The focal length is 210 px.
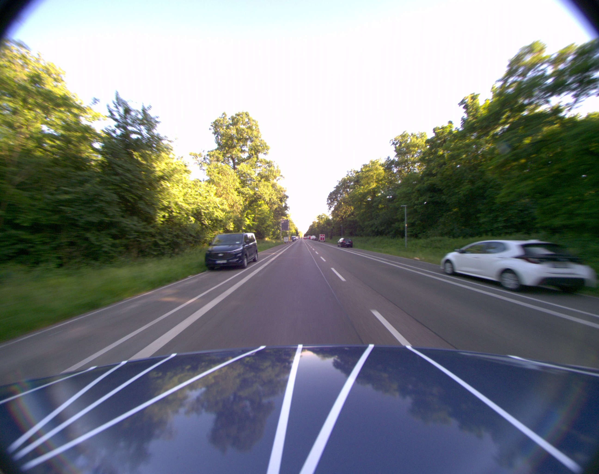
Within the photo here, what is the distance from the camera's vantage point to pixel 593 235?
1100 cm

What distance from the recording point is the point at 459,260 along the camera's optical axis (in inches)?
317

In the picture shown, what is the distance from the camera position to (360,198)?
43.5 m

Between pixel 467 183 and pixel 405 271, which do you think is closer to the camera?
pixel 405 271

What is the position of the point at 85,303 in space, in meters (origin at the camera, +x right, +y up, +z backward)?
(-5.51, -1.65, -5.39)

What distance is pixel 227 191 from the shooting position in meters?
30.0

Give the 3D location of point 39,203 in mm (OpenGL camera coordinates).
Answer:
(-12480, 1703, -10047)

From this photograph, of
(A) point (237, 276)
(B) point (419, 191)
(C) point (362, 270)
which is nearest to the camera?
(A) point (237, 276)

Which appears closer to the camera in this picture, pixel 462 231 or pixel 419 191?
pixel 462 231

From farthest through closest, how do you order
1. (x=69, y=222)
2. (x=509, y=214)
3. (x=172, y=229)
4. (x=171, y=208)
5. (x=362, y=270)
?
(x=509, y=214) → (x=172, y=229) → (x=171, y=208) → (x=69, y=222) → (x=362, y=270)

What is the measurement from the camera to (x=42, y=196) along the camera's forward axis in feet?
34.5

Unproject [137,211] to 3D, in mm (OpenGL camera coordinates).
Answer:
(-9853, 1684, -12712)

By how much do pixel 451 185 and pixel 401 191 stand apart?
18.7 ft

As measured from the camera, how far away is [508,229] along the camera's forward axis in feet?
62.9

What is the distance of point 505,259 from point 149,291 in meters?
11.3

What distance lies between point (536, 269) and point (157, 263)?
17.5m

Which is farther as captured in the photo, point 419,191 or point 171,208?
point 419,191

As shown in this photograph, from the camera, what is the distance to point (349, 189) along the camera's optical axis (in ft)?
231

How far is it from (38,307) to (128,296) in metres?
1.71

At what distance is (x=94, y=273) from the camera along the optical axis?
375 inches

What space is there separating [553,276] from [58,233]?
21.1 meters

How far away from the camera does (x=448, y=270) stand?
8.65m

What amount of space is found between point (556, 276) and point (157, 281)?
12201 millimetres
